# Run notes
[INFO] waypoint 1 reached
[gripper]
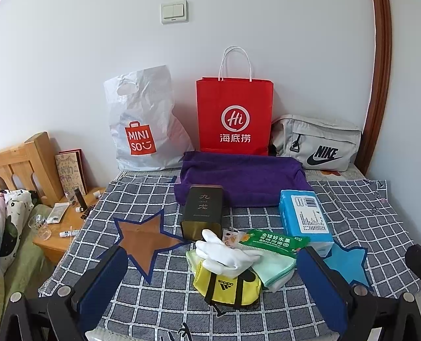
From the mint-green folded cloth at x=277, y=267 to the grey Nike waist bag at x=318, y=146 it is 471 millimetres.
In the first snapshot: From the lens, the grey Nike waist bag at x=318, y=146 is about 607 millimetres away.
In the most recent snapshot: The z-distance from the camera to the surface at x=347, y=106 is 664 millimetres.
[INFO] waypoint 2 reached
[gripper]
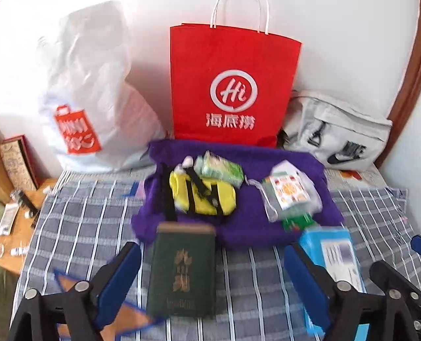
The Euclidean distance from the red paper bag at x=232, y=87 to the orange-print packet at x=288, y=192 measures 215 millimetres.
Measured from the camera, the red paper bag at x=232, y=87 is 345 millimetres away.
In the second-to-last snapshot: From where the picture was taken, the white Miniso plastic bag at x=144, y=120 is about 519 millimetres away.
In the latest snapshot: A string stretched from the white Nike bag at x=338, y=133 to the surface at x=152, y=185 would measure 417 millimetres.
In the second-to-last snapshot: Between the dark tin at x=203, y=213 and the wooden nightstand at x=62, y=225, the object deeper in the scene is the wooden nightstand.
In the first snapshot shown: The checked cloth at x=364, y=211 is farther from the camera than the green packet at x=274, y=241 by 106 millimetres.
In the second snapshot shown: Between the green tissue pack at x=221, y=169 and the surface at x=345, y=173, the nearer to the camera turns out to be the green tissue pack at x=221, y=169.
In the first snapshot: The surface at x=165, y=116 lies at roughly 530 millimetres from the camera.
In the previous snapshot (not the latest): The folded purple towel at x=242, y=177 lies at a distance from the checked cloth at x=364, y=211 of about 388 millimetres.
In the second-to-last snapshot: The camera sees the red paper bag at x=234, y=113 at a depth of 595 millimetres.
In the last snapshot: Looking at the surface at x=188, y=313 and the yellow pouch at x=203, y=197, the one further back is the yellow pouch at x=203, y=197.
